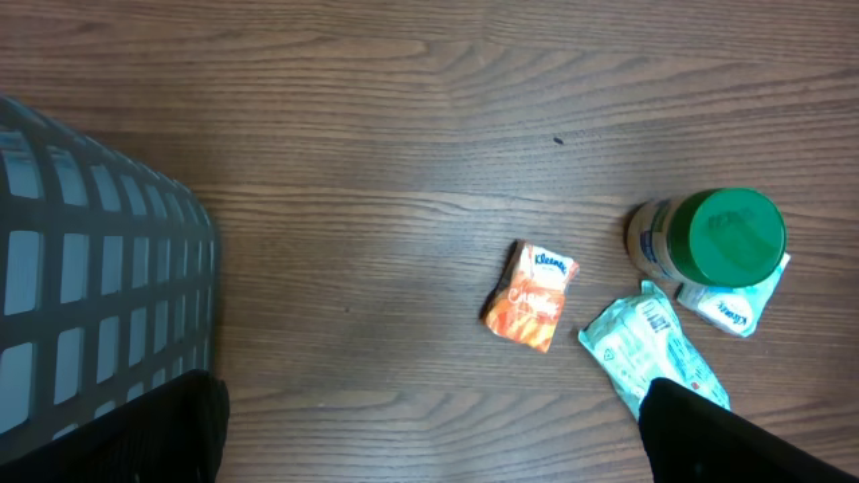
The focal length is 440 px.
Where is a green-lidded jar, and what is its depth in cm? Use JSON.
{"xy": [708, 235], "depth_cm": 27.7}
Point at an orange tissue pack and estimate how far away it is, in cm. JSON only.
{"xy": [524, 314], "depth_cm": 32.8}
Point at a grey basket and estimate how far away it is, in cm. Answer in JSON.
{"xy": [112, 246], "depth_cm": 19.3}
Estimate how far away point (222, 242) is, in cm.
34.9
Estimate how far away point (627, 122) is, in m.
0.360
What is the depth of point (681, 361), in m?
0.336
